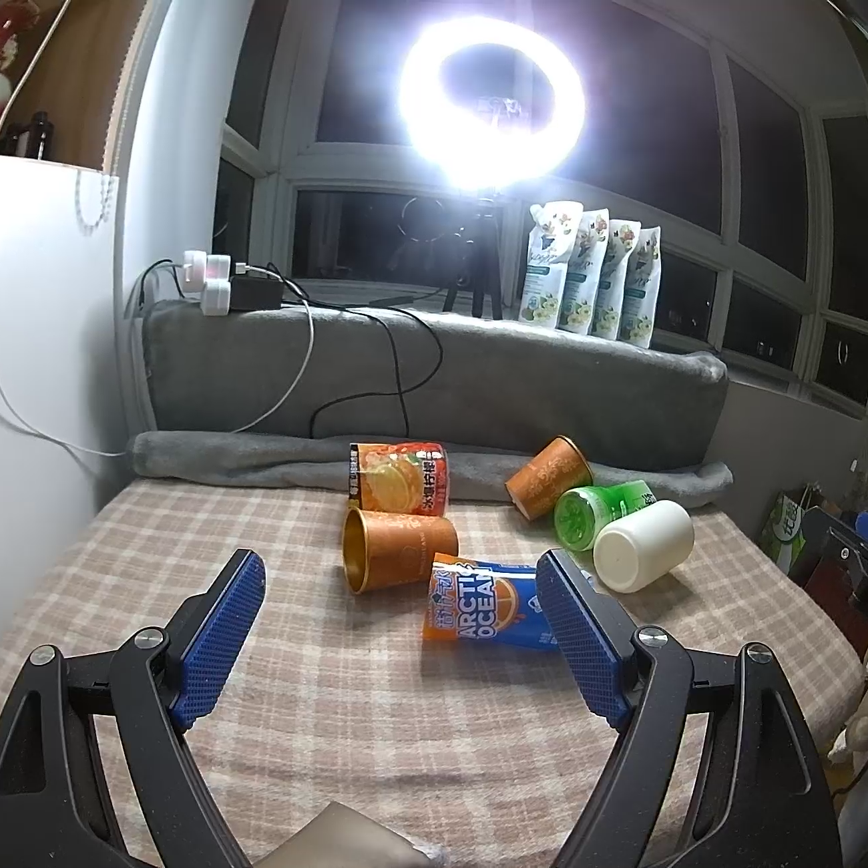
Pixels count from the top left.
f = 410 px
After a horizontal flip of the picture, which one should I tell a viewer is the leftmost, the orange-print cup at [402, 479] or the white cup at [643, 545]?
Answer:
the white cup
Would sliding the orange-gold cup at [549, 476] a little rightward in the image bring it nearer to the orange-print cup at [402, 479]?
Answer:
no
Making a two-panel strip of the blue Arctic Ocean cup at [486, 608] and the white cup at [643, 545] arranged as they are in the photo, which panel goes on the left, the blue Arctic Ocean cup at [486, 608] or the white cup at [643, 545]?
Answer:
the blue Arctic Ocean cup
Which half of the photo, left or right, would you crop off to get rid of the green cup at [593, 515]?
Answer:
right
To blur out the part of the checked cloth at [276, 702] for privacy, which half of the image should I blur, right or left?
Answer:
left
